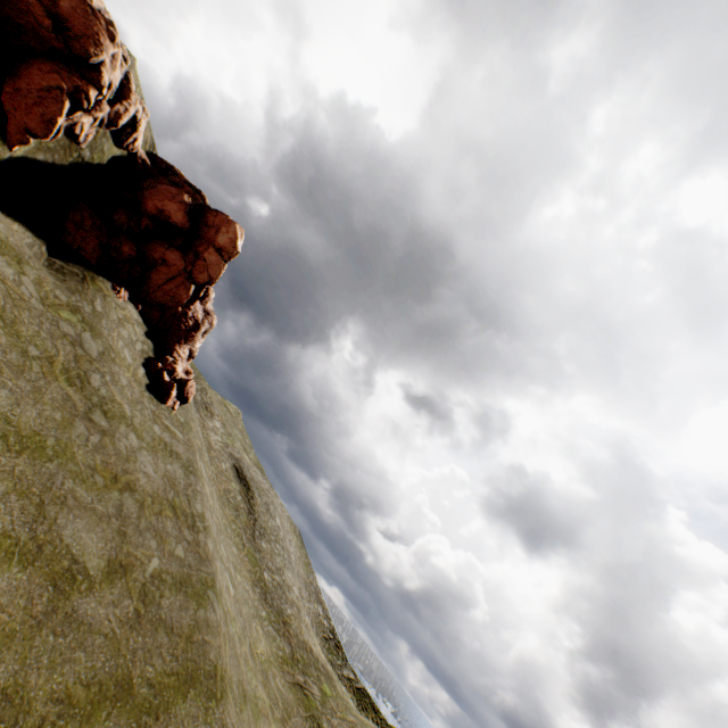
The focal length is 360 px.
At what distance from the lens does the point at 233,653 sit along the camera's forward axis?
52.5 ft

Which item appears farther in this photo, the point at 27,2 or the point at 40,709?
the point at 27,2

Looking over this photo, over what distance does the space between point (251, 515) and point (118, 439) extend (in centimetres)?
2634

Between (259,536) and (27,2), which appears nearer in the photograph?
(27,2)

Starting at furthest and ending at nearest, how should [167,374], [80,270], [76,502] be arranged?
1. [167,374]
2. [80,270]
3. [76,502]

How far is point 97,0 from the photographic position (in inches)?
581

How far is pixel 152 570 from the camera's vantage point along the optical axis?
1309 centimetres

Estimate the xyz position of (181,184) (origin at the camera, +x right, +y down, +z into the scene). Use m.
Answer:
(-11.78, -11.56, 23.48)

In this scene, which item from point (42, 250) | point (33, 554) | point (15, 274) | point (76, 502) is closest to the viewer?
point (33, 554)

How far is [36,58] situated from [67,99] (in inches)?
54.7

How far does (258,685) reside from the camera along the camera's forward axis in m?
19.0

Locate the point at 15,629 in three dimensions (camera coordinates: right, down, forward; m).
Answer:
(-7.92, 6.03, 8.27)

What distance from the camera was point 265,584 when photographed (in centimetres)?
3123

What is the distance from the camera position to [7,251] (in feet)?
42.2

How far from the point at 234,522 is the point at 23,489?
26.4 metres

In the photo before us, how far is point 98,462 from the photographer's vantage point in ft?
43.0

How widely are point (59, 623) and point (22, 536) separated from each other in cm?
242

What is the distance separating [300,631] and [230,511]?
39.0 feet

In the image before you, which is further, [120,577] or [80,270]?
[80,270]

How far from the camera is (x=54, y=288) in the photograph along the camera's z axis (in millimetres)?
14711

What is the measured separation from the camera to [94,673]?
945 cm

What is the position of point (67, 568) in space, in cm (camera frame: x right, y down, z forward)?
(-826, 569, 1015)

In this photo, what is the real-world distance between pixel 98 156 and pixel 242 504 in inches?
1241
